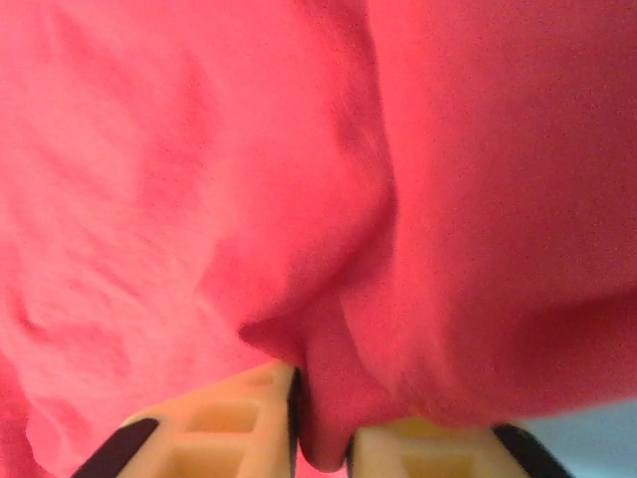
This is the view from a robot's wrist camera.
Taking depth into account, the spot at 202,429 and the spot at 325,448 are 22 millimeters apart.
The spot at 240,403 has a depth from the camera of 71 millimeters.
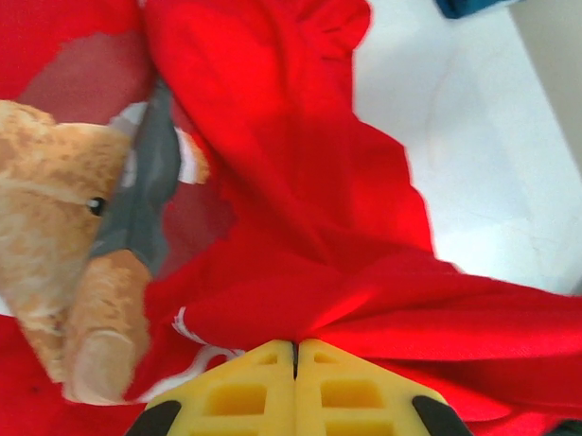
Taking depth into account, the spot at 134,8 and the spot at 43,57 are 60 millimeters apart.
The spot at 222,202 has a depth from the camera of 208 millimeters.
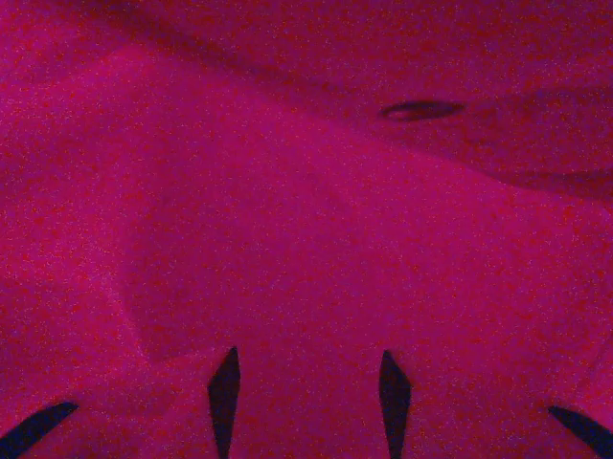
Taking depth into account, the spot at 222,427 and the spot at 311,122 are 144 millimeters apart.
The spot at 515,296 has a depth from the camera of 167 millimeters.
